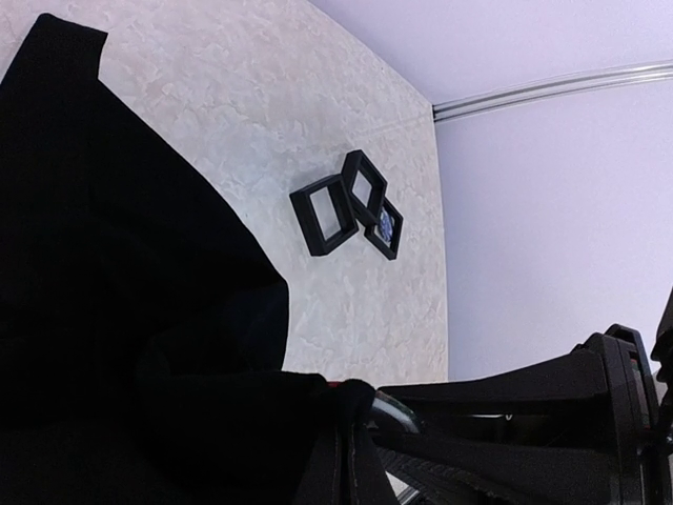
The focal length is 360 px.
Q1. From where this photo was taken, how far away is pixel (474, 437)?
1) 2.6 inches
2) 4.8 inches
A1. 2

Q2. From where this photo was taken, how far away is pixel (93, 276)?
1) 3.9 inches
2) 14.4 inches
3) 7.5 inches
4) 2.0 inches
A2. 3

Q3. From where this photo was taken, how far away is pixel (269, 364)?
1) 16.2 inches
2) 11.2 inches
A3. 2

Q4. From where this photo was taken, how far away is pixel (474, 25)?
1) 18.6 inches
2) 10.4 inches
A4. 1

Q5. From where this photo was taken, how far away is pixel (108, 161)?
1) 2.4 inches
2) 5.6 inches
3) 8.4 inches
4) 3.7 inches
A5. 3

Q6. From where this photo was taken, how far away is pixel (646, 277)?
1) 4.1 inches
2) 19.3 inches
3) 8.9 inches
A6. 2

